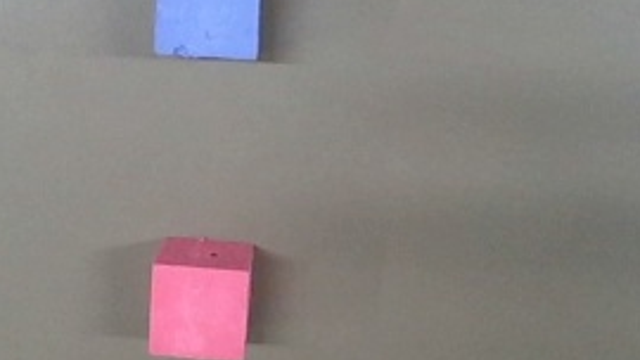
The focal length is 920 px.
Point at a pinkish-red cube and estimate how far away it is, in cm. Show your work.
Location: (202, 299)
Opposite edges: (149, 296), (253, 303)
Apparent size = √((253 − 149)² + (303 − 296)²) = 104 px
Physical size ≈ 6.5 cm
Depth = focal length × physical size ÷ apparent size = 920 × 6.5 ÷ 104 = 57.5 cm
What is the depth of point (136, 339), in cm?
63.0
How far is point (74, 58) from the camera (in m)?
0.613
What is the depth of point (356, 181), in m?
0.613
